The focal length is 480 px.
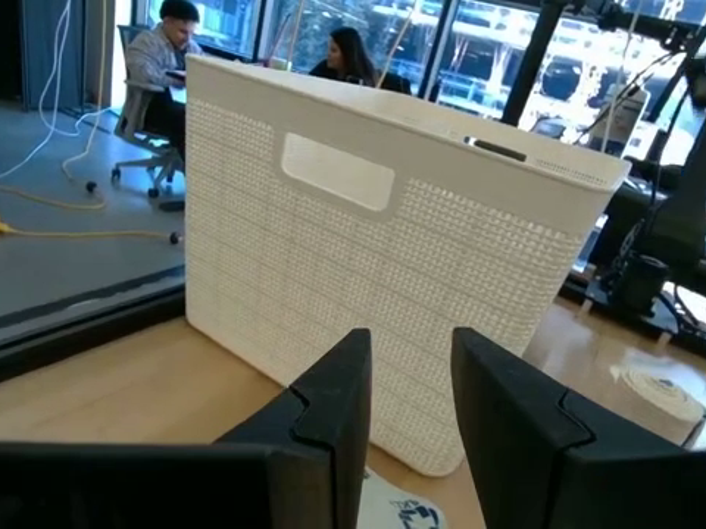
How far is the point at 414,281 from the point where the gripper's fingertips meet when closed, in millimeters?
147

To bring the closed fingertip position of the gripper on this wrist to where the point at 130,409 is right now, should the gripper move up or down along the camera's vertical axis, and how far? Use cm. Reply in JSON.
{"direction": "down", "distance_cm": 7.4}

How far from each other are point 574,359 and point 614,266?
0.955 feet

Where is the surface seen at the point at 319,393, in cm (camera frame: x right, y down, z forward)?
(-0.5, 2.0, 7.2)

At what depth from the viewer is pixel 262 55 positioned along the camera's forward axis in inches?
150.86

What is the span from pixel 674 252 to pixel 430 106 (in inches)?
15.33

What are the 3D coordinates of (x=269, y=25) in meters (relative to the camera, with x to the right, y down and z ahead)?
(-0.660, -1.895, 3.776)

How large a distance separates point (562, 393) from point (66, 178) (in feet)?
11.293

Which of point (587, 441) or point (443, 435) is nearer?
point (587, 441)

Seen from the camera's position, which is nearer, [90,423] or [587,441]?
[587,441]

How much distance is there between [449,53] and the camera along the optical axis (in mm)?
3397

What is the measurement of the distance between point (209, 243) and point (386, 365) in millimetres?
154

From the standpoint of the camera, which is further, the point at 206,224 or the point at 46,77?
the point at 46,77

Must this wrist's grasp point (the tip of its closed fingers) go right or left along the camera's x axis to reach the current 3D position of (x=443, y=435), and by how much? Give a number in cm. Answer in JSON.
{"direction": "right", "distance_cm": 4.4}

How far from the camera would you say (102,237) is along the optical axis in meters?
2.440

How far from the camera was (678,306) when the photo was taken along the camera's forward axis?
718 millimetres

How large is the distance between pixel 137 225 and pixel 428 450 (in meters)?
2.666

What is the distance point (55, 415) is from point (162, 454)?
1.022 ft

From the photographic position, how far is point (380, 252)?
260 millimetres

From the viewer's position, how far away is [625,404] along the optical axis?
11.91 inches

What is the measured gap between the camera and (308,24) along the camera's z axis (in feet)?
12.070

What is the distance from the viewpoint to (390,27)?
347.2cm

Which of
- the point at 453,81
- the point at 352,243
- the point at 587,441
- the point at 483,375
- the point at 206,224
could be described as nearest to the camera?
the point at 587,441

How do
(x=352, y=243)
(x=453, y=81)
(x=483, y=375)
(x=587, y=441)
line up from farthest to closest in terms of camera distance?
(x=453, y=81)
(x=352, y=243)
(x=483, y=375)
(x=587, y=441)

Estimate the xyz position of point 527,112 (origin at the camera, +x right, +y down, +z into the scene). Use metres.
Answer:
(0.410, -0.359, 1.118)

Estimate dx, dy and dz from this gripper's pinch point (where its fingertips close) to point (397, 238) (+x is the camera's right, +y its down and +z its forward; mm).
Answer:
(13, -34, 141)

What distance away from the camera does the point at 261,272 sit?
32.2cm
